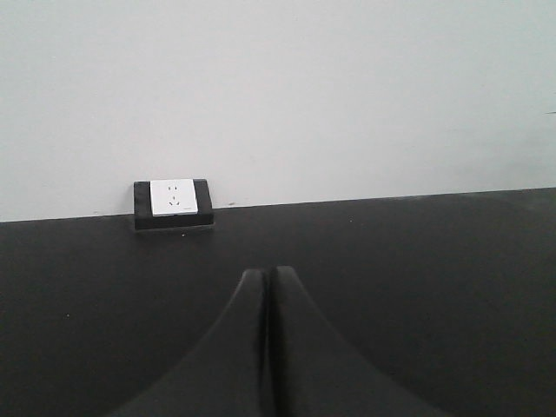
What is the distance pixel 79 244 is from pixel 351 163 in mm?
581

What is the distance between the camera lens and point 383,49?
894 mm

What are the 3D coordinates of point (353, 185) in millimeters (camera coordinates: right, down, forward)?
(197, -10, 991)

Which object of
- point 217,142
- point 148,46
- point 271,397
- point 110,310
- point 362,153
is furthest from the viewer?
point 362,153

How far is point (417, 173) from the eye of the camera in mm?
1036

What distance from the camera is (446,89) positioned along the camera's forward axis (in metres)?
0.975

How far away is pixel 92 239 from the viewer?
73.8 centimetres

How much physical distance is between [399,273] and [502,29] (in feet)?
2.109

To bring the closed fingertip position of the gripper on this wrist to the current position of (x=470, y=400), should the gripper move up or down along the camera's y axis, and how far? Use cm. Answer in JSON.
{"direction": "down", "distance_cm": 17.8}

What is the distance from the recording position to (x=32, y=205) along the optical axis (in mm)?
801

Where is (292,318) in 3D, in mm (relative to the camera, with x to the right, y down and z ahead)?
(5, 26, 88)

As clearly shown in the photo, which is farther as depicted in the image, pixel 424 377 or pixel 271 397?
pixel 424 377

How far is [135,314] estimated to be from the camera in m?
0.537

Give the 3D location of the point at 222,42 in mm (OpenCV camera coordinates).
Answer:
(-83, -274, 800)

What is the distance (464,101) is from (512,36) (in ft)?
0.560

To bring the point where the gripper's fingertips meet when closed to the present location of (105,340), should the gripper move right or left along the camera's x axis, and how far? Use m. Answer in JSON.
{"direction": "left", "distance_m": 0.183}

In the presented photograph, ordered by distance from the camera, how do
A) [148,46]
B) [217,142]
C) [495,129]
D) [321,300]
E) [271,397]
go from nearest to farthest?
[271,397] < [321,300] < [148,46] < [217,142] < [495,129]

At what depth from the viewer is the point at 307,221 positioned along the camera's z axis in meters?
0.858

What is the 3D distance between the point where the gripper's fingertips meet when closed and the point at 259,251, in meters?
0.608

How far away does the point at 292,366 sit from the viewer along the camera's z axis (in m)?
0.072

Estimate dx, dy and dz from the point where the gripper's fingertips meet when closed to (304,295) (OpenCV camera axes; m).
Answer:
(0.008, -0.006, -0.021)

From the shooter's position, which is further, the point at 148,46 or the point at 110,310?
the point at 148,46

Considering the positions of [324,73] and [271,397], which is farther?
[324,73]

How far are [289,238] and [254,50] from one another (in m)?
0.363

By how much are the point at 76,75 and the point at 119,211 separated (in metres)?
0.265

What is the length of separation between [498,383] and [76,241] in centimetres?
63.7

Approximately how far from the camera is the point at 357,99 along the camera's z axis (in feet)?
3.017
